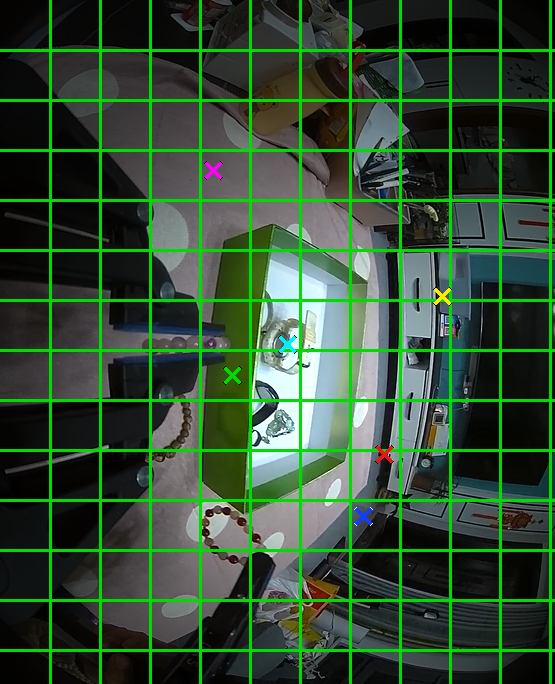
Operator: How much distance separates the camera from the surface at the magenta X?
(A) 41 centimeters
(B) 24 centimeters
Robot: B
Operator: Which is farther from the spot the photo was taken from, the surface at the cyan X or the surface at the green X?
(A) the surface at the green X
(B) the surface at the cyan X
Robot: B
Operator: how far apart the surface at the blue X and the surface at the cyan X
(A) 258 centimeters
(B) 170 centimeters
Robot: A
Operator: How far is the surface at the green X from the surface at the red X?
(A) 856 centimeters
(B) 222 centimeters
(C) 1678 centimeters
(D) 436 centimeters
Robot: B
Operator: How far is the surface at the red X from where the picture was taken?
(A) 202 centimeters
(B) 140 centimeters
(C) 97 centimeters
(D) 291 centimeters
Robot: A
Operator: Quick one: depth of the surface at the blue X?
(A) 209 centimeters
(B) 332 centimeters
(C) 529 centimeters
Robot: A
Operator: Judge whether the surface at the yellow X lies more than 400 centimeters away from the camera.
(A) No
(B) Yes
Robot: A
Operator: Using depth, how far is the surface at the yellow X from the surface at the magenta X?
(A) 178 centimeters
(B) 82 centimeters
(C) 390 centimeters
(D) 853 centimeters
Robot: A
